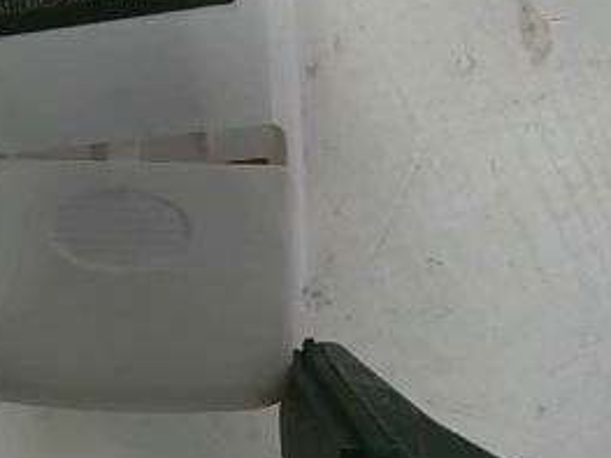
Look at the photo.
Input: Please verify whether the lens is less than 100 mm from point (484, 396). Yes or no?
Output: No
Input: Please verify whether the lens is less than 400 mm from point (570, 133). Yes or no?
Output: Yes
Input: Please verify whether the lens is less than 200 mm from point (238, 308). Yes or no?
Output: Yes
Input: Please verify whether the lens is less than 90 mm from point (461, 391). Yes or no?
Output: No
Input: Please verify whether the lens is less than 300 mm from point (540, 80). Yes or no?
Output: Yes
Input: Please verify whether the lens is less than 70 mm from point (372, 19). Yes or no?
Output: No
